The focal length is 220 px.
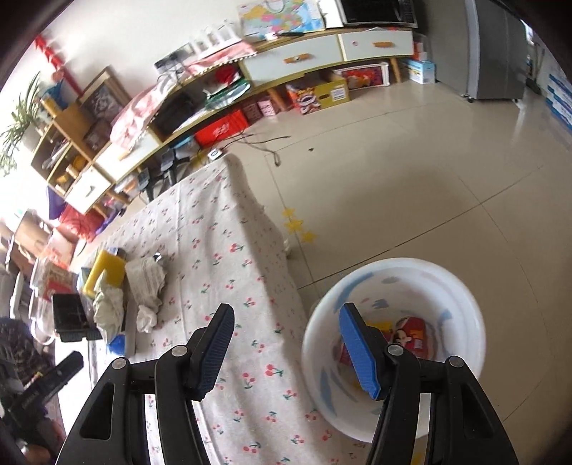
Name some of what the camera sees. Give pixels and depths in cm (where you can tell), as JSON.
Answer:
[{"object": "cluttered sideboard", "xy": [304, 61]}, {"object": "white bin", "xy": [458, 297], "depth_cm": 17.0}, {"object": "grey fridge", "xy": [497, 50]}, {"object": "red can", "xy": [411, 336], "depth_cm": 26.0}, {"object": "cherry-print tablecloth", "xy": [215, 250], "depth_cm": 27.3}]

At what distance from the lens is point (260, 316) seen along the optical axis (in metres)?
0.21

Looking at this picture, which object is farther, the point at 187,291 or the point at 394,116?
the point at 394,116

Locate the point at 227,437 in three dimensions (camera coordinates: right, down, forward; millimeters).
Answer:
(-60, 186, 156)

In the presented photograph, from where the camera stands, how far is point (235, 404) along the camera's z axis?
0.17 m

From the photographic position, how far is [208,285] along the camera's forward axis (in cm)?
24.8

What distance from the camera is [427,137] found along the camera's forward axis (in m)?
0.65

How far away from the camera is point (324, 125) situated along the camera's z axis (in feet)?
2.75

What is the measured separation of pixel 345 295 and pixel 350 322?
129 mm

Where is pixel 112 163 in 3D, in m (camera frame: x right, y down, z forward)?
(-0.939, -0.476, 0.830)

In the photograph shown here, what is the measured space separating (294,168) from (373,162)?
283mm

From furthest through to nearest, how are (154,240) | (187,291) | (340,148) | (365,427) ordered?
(340,148) → (154,240) → (187,291) → (365,427)

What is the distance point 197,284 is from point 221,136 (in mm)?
1035

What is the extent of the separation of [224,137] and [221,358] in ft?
3.90

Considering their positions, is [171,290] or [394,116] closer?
[171,290]

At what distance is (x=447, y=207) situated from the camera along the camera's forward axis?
1.681 feet

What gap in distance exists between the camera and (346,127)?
0.79 meters

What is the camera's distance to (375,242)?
541 millimetres
